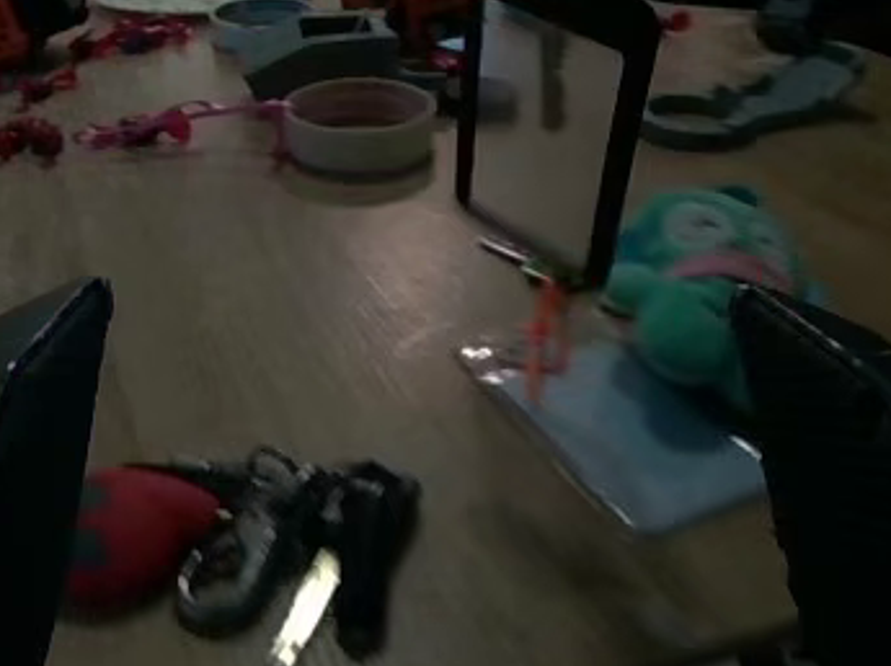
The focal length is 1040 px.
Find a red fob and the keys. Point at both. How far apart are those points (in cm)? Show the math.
Red fob: pixel (127, 525), depth ≈ 29.1 cm
Keys: pixel (290, 520), depth ≈ 30.1 cm
Difference in the image plane ≈ 4.5 cm
Depth difference = 30.1 − 29.1 = 1.0 cm
Straight-line distance = √(difference in the image plane² + depth difference²) = √(4.5² + 1.0²) = 4.6 cm
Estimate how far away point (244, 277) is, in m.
0.442
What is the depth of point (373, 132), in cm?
52.7
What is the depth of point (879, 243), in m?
0.464
